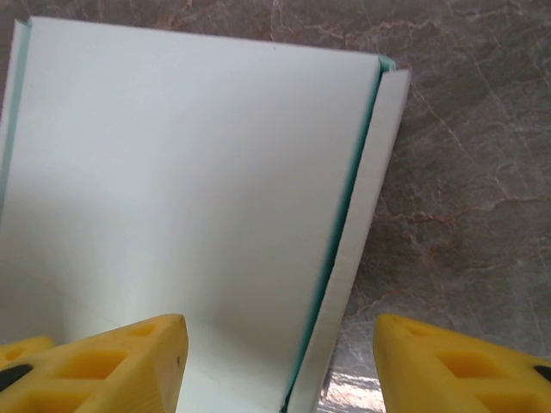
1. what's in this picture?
a white, box-like object with teal edges sits on a dark, marble-patterned surface, with two yellow gripper fingers at the bottom of the view.
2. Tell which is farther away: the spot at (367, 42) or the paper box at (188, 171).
the spot at (367, 42)
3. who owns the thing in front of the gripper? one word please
unknown
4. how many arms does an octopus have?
an octopus has eight arms.
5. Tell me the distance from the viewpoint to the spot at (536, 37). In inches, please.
about 4 inches
